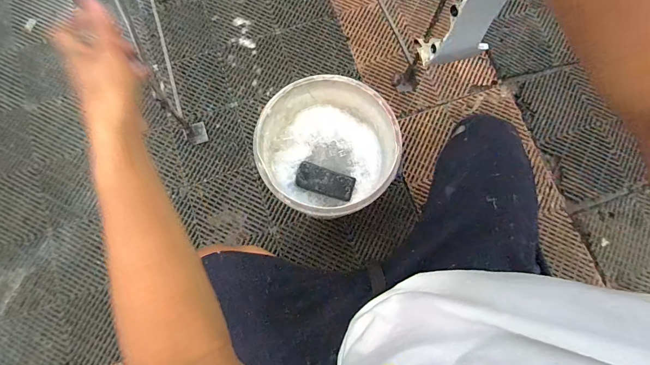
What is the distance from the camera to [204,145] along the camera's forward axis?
0.989 m

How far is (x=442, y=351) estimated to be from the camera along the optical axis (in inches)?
14.17

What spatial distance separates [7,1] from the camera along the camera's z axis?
1069 millimetres

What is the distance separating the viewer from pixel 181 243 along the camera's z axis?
339 millimetres

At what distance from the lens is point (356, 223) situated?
0.944m

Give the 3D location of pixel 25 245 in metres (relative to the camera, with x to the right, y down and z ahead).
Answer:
(-0.838, 0.176, 0.936)

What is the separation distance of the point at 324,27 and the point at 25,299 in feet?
3.806

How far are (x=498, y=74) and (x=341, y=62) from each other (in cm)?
48.9

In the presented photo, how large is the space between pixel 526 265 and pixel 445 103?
61.7 cm

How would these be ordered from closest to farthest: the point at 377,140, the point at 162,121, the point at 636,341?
the point at 636,341
the point at 377,140
the point at 162,121

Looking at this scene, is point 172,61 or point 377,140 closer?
point 377,140

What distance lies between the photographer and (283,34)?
3.512ft

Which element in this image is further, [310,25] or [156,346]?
[310,25]

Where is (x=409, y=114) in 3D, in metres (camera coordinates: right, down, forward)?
(0.257, -0.207, 1.022)

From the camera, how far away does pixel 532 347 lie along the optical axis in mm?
277

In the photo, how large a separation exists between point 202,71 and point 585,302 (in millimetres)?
1068

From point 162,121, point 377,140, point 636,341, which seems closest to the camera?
point 636,341

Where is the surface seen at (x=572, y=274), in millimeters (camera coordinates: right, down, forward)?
(669, 248, 905)

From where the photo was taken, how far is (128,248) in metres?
0.308

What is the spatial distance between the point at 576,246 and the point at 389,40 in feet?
2.672

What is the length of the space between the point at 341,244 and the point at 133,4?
40.50 inches

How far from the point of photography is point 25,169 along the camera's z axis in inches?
38.41

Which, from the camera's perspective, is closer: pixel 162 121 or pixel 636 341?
pixel 636 341
